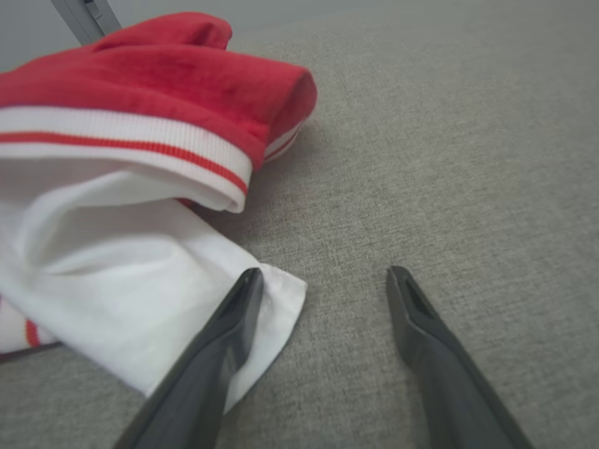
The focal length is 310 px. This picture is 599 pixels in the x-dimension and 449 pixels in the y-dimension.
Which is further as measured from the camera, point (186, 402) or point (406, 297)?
point (406, 297)

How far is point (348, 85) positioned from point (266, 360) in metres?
0.15

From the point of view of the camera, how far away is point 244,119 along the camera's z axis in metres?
0.10

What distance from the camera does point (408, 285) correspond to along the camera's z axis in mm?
90

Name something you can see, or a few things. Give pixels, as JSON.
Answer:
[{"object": "white sleeve", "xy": [107, 267]}]

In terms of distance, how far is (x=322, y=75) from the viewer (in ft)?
0.59

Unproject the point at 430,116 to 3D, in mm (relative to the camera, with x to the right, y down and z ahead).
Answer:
(63, -52, 145)

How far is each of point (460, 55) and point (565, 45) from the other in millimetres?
59

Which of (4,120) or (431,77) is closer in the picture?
(4,120)

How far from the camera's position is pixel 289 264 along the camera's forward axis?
111mm

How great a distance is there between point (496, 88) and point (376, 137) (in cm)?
6.9

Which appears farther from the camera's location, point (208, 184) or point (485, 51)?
point (485, 51)

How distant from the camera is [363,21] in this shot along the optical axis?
222 millimetres

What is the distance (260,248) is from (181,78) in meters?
0.06

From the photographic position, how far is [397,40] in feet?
0.62

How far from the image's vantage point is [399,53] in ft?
0.59

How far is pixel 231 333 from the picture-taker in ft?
0.25

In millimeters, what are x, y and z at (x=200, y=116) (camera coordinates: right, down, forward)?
(-28, -30, 88)
